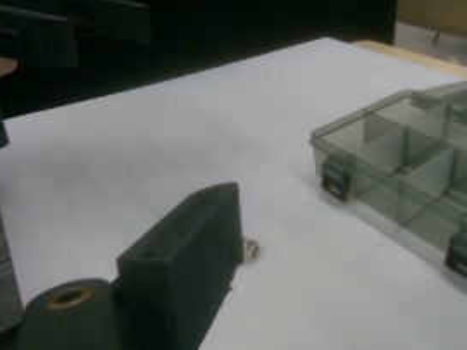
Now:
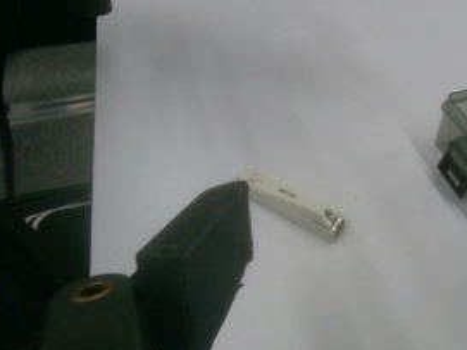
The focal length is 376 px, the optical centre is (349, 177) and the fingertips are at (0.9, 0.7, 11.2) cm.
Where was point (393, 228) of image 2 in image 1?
[299, 238]
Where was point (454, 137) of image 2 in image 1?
[323, 159]
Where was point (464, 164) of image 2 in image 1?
[336, 175]
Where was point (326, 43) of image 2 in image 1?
[211, 131]
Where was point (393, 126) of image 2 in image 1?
[281, 172]
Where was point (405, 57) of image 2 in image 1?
[278, 124]
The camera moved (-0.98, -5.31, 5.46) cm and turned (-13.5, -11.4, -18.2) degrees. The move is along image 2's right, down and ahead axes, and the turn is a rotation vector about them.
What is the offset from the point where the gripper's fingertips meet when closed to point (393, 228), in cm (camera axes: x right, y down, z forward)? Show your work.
Same point in image 1: (299, 238)
Lens distortion: small
Corrected for the turn = (299, 238) rotated by (13.5, 11.4, 18.2) degrees = (371, 143)
Shift in y = 143 - 228 = -85 px
Pixels from centre = 143 - 177 = -34 px
Depth = (focal length * move down - pixels from centre * move ahead) / shift = (376 * (-5.31) - (-34) * 5.46) / (-85) = (-1996.56 - (-185.64)) / (-85) = -1810.92 / (-85) = 21.3 cm
Right of the camera = (x - centre x) * depth / focal length = (393 - 349) * 21.3 / 376 = 2.5 cm
Down from the camera = (y - centre y) * depth / focal length = (228 - 177) * 21.3 / 376 = 2.9 cm
Offset = (right, down, depth) - fingertips = (2.5, 2.9, 21.3) - (0.9, 0.7, 11.2) = (1.6, 2.2, 10.1) cm
Between the fingers? no
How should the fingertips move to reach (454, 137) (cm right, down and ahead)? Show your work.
Same point in image 1: (323, 159)
Lens distortion: small
Corrected for the turn = (323, 159) rotated by (13.5, 11.4, 18.2) degrees = (420, 73)
Shift in y = 73 - 137 = -64 px
Pixels from centre = 73 - 177 = -104 px
Depth = (focal length * move down - pixels from centre * move ahead) / shift = (376 * (-5.31) - (-104) * 5.46) / (-64) = (-1996.56 - (-567.84)) / (-64) = -1428.72 / (-64) = 22.3 cm
Right of the camera = (x - centre x) * depth / focal length = (454 - 349) * 22.3 / 376 = 6.2 cm
Down from the camera = (y - centre y) * depth / focal length = (137 - 177) * 22.3 / 376 = -2.4 cm
Offset = (right, down, depth) - fingertips = (6.2, -2.4, 22.3) - (0.9, 0.7, 11.2) = (5.3, -3.1, 11.1) cm
Between the fingers? no
